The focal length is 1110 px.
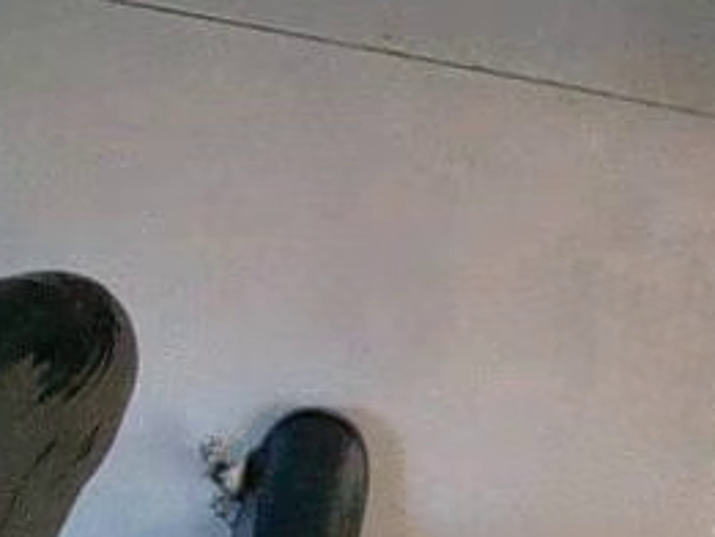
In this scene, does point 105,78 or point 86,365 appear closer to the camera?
point 86,365

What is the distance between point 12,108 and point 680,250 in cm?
42.6

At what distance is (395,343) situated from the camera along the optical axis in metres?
0.69

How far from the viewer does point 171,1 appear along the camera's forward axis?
0.68 metres

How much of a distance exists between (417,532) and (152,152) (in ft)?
0.93

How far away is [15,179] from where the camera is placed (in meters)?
0.67

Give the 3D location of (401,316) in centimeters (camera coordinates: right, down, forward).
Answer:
(2.7, 3.0, 68.8)

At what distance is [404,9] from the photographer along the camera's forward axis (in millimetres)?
687

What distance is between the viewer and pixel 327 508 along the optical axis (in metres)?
0.63

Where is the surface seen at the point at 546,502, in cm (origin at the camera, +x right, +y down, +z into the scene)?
(11.7, 14.5, 69.4)

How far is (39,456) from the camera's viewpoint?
0.310ft

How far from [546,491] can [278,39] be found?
0.33m

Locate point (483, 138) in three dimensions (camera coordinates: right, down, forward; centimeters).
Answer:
(7.9, -8.1, 69.1)

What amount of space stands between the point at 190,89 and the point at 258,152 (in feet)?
0.19

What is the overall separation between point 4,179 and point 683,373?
0.44 metres

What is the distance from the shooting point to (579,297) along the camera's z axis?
0.70 m

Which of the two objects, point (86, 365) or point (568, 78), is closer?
point (86, 365)

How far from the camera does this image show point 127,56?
675 millimetres

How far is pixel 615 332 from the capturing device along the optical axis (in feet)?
2.29

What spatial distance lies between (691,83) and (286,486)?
357 millimetres
